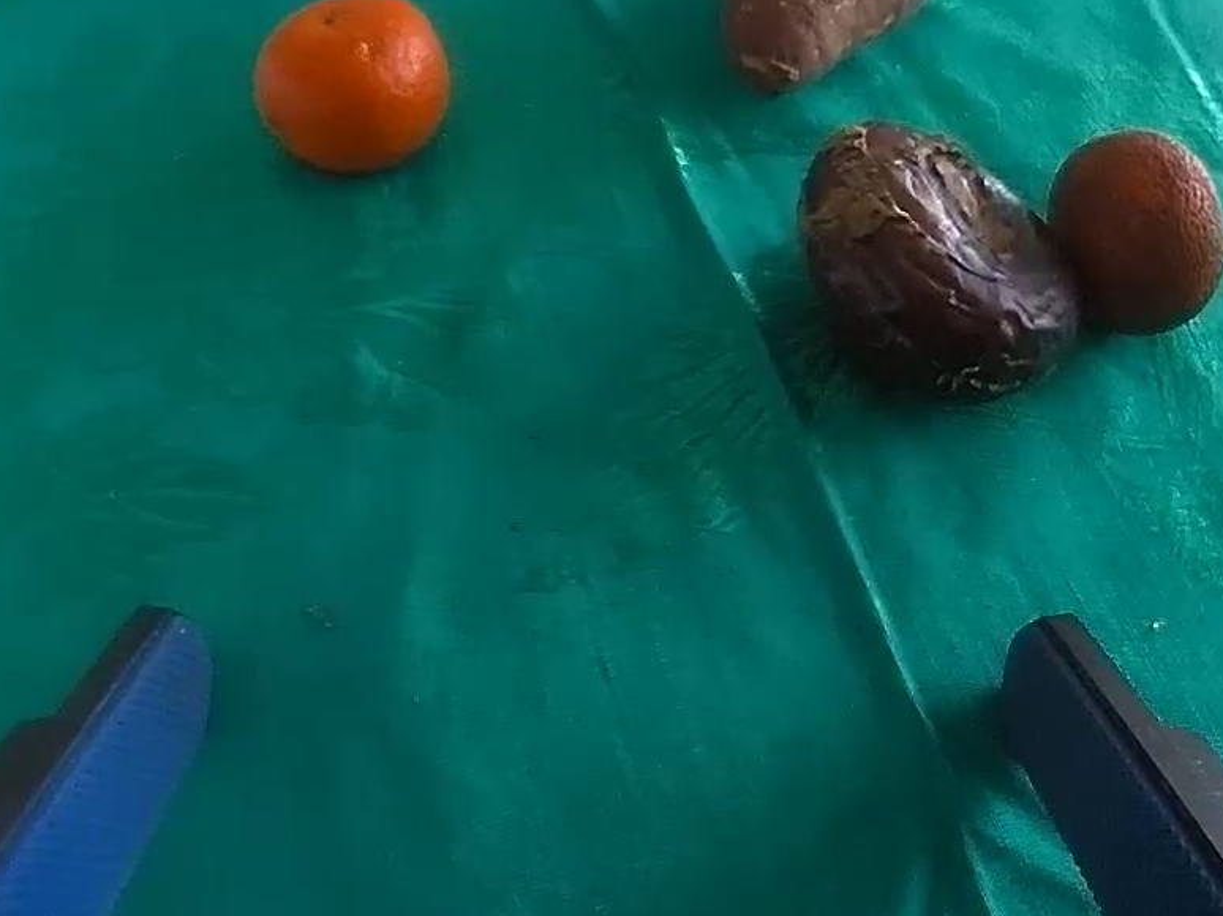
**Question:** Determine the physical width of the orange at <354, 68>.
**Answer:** 32 mm

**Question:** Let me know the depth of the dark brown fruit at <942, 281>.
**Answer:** 121 mm

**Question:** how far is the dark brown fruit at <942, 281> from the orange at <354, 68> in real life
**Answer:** 96 mm

